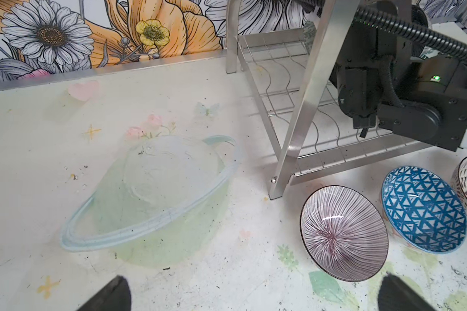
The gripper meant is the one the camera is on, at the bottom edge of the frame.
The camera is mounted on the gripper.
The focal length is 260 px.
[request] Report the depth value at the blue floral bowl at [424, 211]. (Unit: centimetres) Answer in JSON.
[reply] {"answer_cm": 39.5}
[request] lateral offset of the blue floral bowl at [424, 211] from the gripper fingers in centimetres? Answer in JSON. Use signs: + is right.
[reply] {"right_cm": 26.3}
